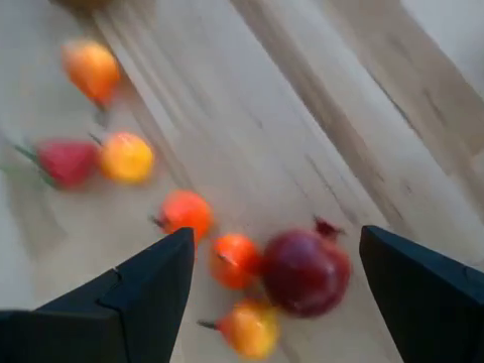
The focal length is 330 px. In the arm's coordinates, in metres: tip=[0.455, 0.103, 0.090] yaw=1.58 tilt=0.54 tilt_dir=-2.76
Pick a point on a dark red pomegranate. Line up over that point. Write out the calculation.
Dark red pomegranate: pixel (305, 261)
Spot straight below the gripper: (298, 234)
Offset right in the image ≈ 0.003 m
Offset up in the image ≈ -0.013 m
Image right, in the arm's axes = (cos(yaw), sin(yaw)) = (cos(1.58), sin(1.58)) = (-0.009, 1.000)
Image up, in the arm's axes = (-sin(yaw), cos(yaw)) = (-1.000, -0.009)
Move = offset right × image right + offset up × image up = 0.003 × (-0.009, 1.000) + (-0.013) × (-1.000, -0.009) = (0.013, 0.003) m
Target = tip + move = (0.455, 0.103) + (0.013, 0.003) = (0.468, 0.106) m
Distance to move = √(0.013² + 0.003²) = 0.013 m
Lined up before the move (within 0.02 m)? 0.013 < 0.02, so yes
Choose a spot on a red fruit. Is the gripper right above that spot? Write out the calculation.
Red fruit: pixel (66, 157)
Spot straight below the gripper: (298, 234)
Offset right in the image ≈ -0.144 m
Offset up in the image ≈ 0.045 m
Image right, in the arm's axes = (cos(yaw), sin(yaw)) = (cos(1.58), sin(1.58)) = (-0.009, 1.000)
Image up, in the arm's axes = (-sin(yaw), cos(yaw)) = (-1.000, -0.009)
Move = offset right × image right + offset up × image up = -0.144 × (-0.009, 1.000) + 0.045 × (-1.000, -0.009) = (-0.044, -0.144) m
Target = tip + move = (0.455, 0.103) + (-0.044, -0.144) = (0.411, -0.041) m
Distance to move = √((-0.044)² + (-0.144)²) = 0.151 m
Lined up (within 0.02 m)? 0.151 ≥ 0.02, so no
